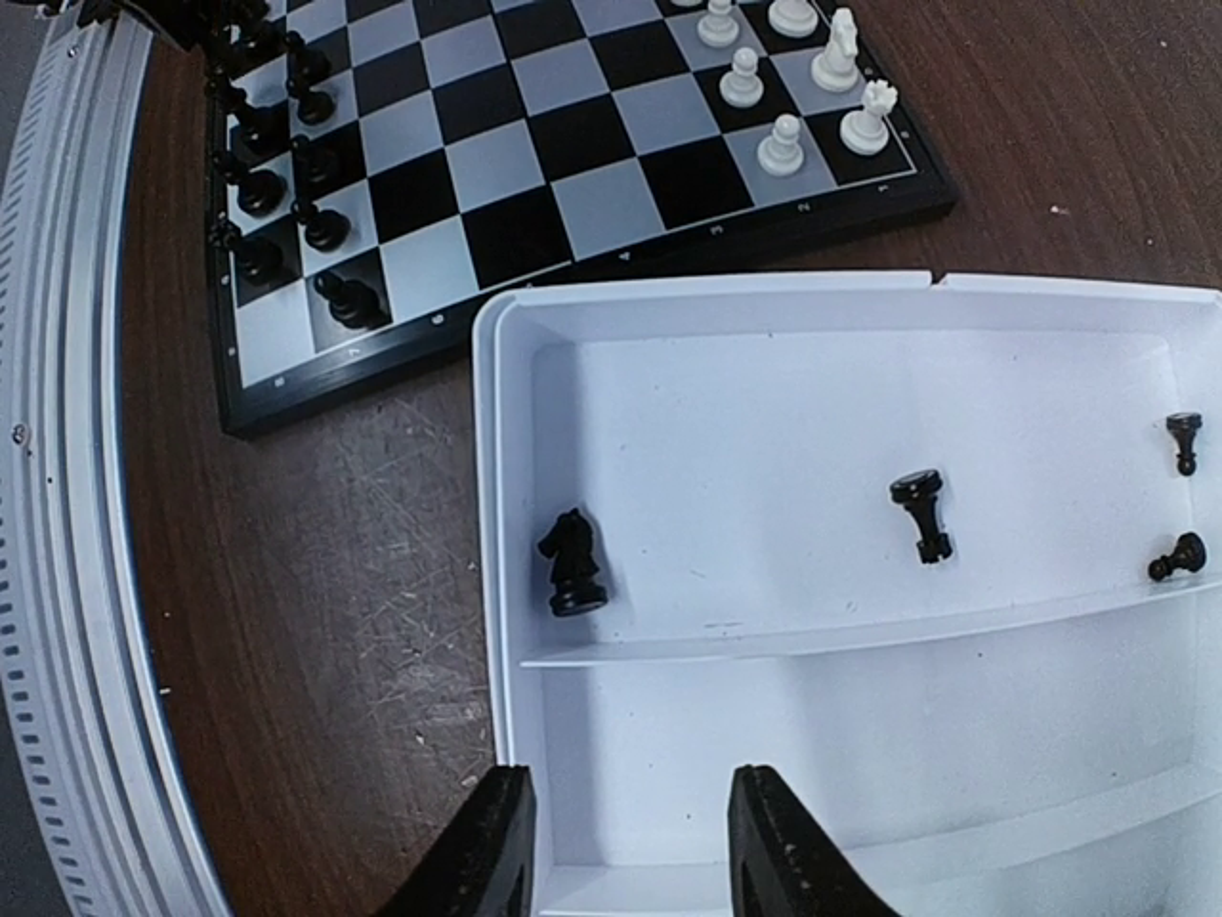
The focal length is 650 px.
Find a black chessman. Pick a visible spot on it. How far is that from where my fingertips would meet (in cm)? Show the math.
Where the fingertips would meet: at (631, 800), depth ≈ 9.2 cm
Black chessman: at (566, 545), depth ≈ 19.6 cm
Ahead = object depth - fingertip depth = 19.6 - 9.2 = 10.4 cm
Right of the fingertips ≈ -1.8 cm
Down from the fingertips ≈ -2.7 cm
Total distance = √(ahead² + right² + down²) = √(10.4² + (-1.8)² + (-2.7)²) = 10.9 cm
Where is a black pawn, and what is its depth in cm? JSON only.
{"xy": [325, 228], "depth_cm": 20.6}
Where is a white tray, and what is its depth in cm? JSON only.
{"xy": [990, 717], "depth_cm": 18.6}
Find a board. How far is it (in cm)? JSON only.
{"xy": [524, 142], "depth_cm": 21.2}
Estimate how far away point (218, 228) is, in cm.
21.0
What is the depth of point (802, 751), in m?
0.189
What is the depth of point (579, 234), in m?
0.206
